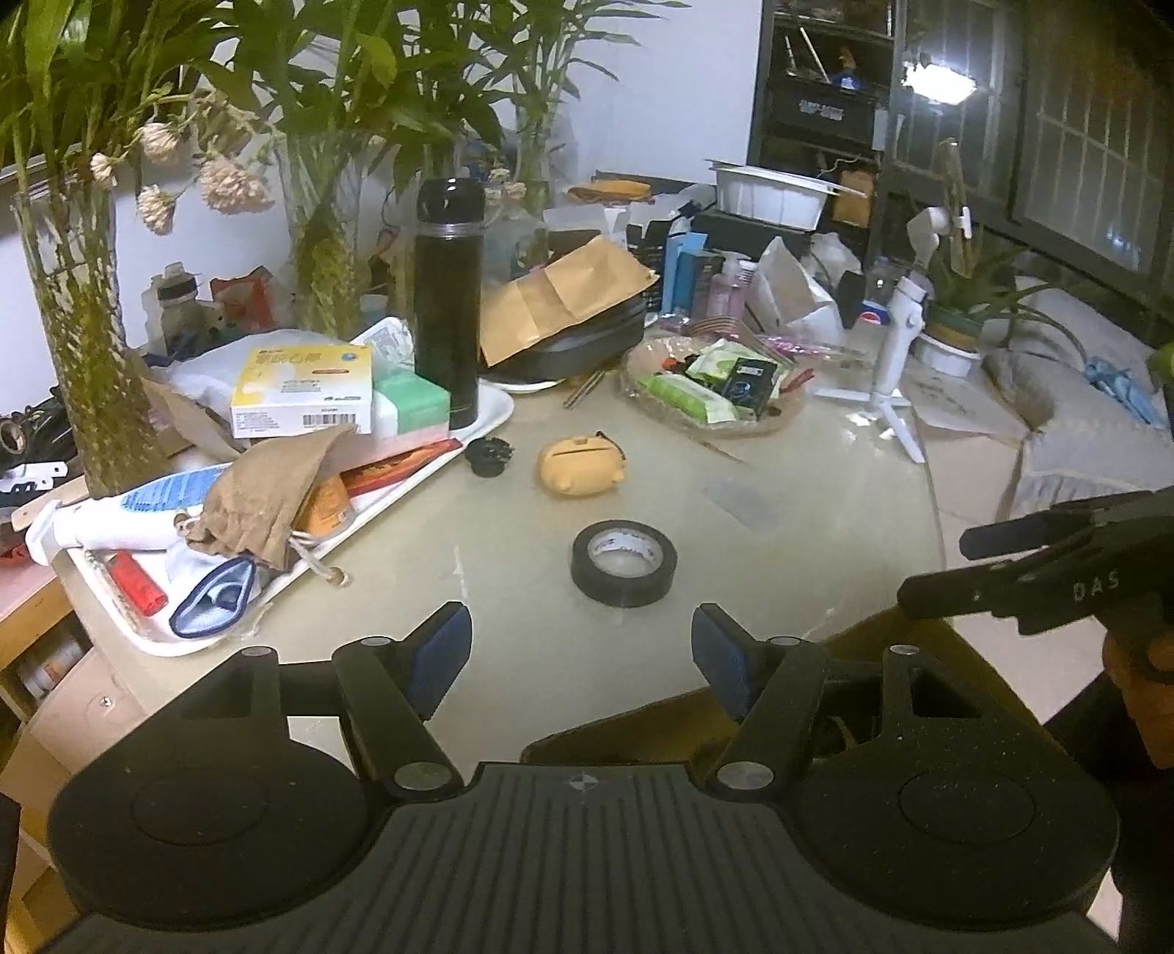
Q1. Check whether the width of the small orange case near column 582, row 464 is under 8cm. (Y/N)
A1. Y

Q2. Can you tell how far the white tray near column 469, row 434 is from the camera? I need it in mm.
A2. 478mm

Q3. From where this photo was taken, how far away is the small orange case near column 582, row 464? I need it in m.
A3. 0.425m

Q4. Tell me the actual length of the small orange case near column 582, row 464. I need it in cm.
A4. 7.3cm

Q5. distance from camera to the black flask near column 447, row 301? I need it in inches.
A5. 17.8in

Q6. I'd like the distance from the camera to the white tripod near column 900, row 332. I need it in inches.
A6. 22.3in

